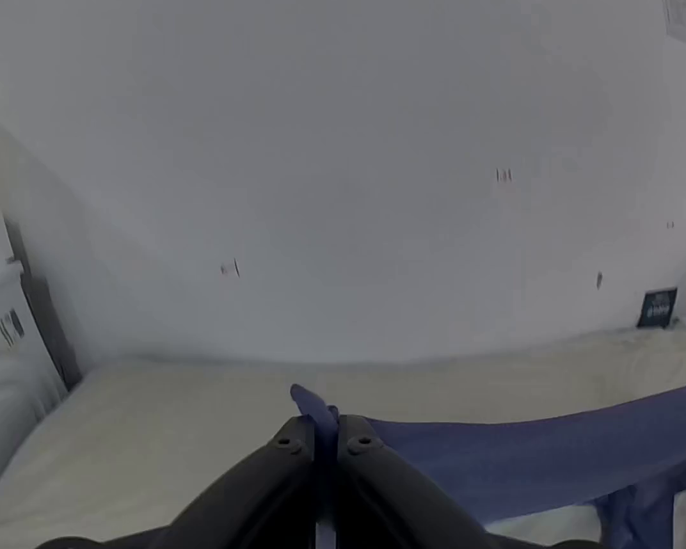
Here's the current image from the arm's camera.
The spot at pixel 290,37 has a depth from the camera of 24.8 in.
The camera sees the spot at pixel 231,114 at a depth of 27.3 in.
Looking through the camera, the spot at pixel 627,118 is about 26.8 in away.
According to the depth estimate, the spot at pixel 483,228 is 31.5 in from the camera.
